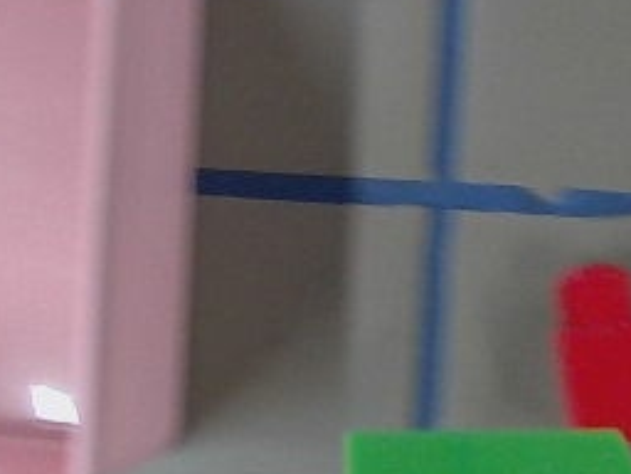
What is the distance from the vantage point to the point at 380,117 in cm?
41.5

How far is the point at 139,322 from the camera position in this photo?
0.366m

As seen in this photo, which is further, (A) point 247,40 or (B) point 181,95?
(A) point 247,40

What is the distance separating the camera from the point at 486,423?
1.294 feet

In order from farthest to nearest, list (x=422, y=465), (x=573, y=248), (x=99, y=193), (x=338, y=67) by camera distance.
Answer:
1. (x=338, y=67)
2. (x=573, y=248)
3. (x=99, y=193)
4. (x=422, y=465)

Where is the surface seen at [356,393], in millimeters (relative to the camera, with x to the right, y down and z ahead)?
(14, 56, 406)

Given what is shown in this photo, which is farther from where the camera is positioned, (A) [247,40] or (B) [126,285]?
(A) [247,40]

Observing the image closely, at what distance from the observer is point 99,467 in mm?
329

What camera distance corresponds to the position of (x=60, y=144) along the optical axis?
0.430m

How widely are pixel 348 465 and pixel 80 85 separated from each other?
0.303 metres

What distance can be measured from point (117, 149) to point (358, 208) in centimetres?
11.0

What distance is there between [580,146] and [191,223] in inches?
5.67

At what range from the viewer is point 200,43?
0.440m

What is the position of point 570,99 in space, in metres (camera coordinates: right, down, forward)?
(0.089, -0.048, 0.400)

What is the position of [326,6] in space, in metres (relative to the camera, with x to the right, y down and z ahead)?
(0.004, -0.085, 0.425)

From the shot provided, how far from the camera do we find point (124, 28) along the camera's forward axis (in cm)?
33.9

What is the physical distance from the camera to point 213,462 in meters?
0.418

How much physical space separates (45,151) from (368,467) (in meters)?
0.306

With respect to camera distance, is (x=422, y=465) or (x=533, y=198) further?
(x=533, y=198)

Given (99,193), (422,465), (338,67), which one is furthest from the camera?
(338,67)

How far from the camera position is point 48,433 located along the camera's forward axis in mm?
424

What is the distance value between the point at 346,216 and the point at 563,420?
10.4 centimetres

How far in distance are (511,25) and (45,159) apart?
17.8 centimetres
